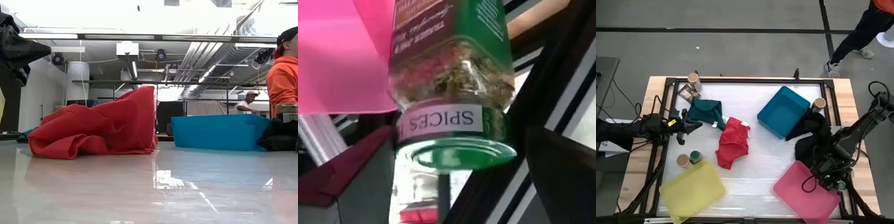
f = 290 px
The side-to-side move that centers the gripper on the green-lidded spice jar at pixel 450,41 is 6 millimeters to the left.
Along the camera's viewing axis, the green-lidded spice jar at pixel 450,41 is 96 millimeters out.
For the fingers to point right at the green-lidded spice jar at pixel 450,41, the wrist-cam view says move up.
